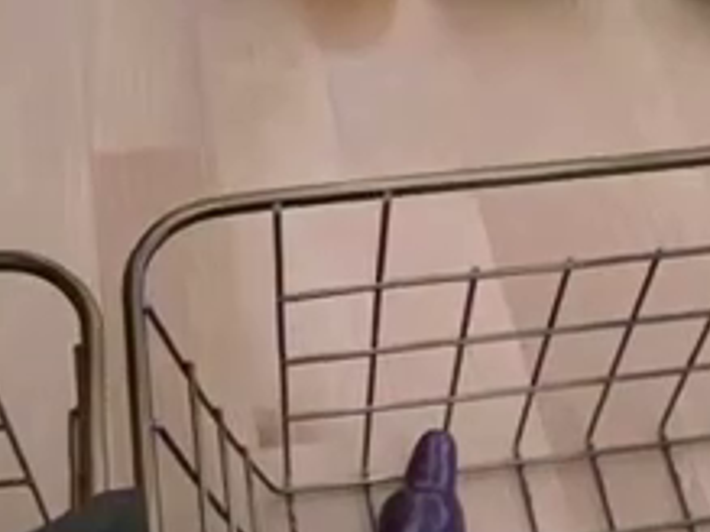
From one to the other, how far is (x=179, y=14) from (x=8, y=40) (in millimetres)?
70

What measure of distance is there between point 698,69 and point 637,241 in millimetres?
97

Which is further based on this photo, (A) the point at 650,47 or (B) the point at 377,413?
(A) the point at 650,47

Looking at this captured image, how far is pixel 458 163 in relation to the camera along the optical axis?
409mm

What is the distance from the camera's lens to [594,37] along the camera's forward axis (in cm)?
45.0

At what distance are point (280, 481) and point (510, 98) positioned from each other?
7.38 inches

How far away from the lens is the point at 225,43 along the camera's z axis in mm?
438

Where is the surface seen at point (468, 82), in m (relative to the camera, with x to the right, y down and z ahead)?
(0.047, -0.074, 0.433)

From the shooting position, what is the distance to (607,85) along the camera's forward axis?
1.428 ft

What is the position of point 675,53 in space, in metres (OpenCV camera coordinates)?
(0.136, -0.089, 0.448)

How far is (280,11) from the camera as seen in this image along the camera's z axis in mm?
450

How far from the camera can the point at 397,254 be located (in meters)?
0.38

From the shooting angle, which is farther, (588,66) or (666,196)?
(588,66)

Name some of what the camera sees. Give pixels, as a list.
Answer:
- bronze wire-mesh baskets (309, 238)

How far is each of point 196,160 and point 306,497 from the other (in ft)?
0.47

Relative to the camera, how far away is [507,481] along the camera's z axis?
0.34m

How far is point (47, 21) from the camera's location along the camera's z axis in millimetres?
441
